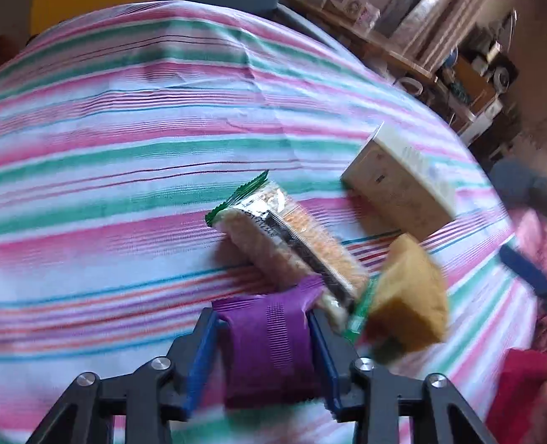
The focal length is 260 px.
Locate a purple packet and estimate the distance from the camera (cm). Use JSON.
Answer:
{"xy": [272, 348], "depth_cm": 9.9}

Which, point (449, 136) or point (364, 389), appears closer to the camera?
point (364, 389)

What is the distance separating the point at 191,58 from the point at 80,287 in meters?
0.240

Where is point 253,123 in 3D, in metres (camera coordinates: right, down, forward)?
(-0.016, -0.087, 0.215)

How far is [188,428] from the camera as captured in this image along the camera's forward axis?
0.088 metres

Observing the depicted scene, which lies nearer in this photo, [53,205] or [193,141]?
[53,205]

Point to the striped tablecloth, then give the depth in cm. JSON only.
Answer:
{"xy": [100, 163], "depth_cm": 14.4}

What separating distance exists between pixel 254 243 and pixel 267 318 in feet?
0.141

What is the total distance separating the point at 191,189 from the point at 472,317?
0.291 metres

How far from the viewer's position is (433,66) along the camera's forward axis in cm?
107.8

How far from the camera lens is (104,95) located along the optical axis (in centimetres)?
17.3

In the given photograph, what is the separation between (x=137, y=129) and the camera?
16.9 cm

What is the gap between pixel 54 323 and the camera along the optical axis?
8.8cm

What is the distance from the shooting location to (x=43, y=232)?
0.107 meters

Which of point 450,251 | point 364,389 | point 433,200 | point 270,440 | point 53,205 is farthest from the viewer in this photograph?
point 450,251

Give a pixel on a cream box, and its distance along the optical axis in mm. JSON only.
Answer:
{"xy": [397, 188], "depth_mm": 194}

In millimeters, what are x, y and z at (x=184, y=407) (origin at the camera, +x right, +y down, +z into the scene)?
(-25, 53, 57)

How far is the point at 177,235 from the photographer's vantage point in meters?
0.141

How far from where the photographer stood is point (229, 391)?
0.323 feet

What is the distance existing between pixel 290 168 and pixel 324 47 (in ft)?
1.022

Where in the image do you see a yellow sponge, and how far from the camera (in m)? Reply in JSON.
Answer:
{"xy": [410, 293], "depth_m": 0.131}
